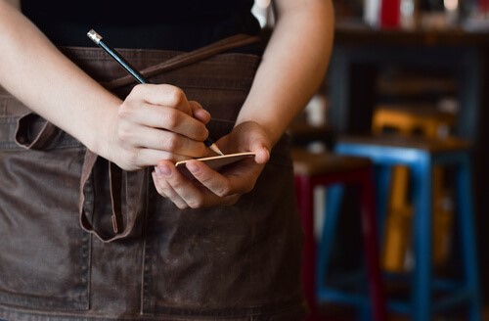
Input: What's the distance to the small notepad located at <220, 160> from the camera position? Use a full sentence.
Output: The small notepad located at <220, 160> is at a depth of 1.25 m.
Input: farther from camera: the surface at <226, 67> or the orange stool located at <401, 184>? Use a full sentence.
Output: Comparing the orange stool located at <401, 184> and the surface at <226, 67>, the more distant object is the orange stool located at <401, 184>.
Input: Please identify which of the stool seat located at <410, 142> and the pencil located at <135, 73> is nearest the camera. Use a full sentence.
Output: Comparing the stool seat located at <410, 142> with the pencil located at <135, 73>, the nearer to the camera is the pencil.
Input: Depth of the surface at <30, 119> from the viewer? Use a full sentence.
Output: In this image, the depth of the surface at <30, 119> is roughly 1.40 m.
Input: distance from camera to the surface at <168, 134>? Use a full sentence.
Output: The distance between the lens and the surface at <168, 134> is 1.23 m.
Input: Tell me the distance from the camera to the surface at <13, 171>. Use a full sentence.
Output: The camera is separated from the surface at <13, 171> by 1.40 m.
